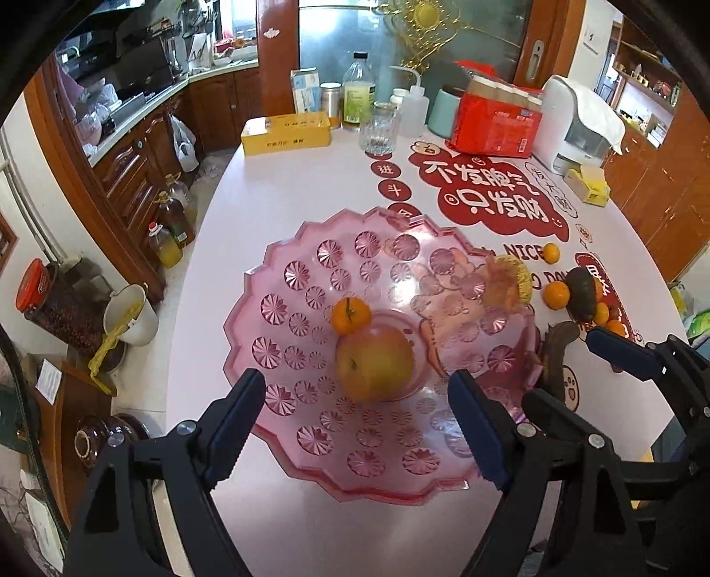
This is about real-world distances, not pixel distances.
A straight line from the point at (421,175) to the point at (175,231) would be 128.7 centimetres long.
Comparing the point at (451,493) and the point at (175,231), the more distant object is the point at (175,231).
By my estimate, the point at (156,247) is 108.0 centimetres from the camera.
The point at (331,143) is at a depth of 50.7 centimetres.
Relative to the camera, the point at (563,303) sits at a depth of 29.4 centimetres.
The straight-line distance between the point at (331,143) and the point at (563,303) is 52.0 centimetres.
